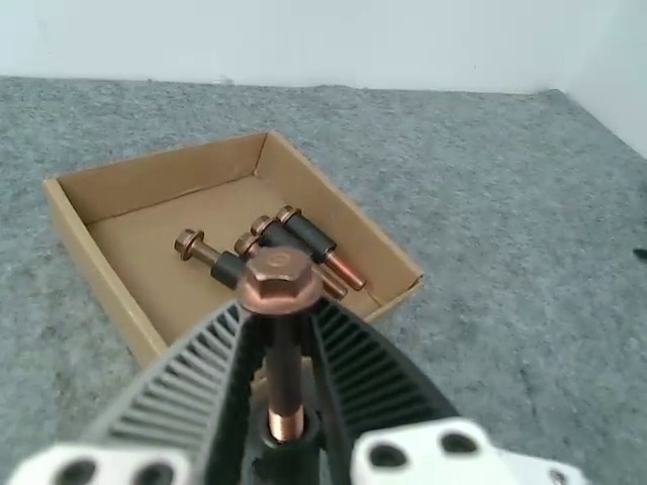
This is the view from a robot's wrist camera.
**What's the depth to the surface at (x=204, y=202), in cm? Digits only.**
36

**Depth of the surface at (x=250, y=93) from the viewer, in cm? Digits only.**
50

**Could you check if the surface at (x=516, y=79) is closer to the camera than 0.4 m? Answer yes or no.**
No

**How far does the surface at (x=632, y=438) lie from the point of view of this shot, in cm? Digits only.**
30

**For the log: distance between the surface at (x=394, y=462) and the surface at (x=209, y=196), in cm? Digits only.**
31

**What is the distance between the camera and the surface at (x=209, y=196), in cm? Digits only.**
36

